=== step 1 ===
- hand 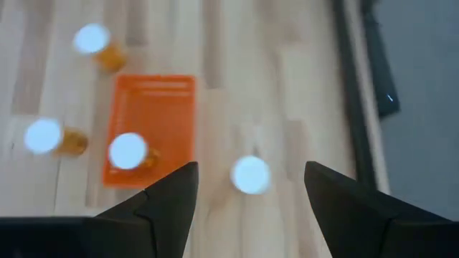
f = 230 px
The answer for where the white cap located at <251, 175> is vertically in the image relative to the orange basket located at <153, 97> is down.
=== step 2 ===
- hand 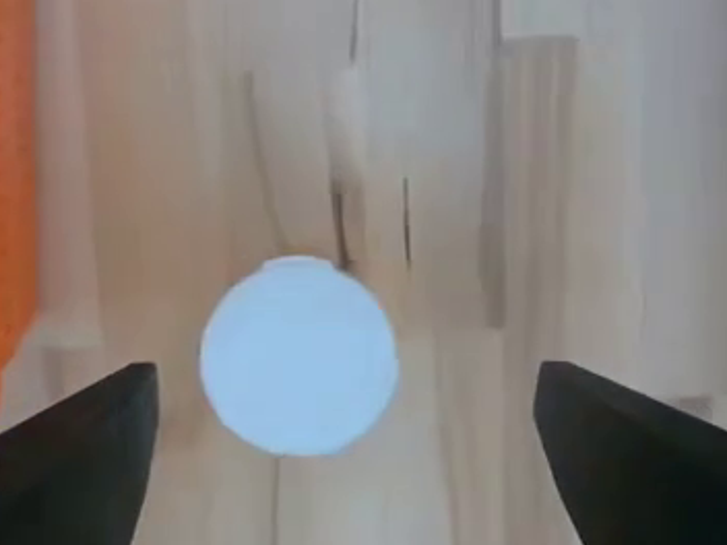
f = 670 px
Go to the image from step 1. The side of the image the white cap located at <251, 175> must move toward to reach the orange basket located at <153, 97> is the left.
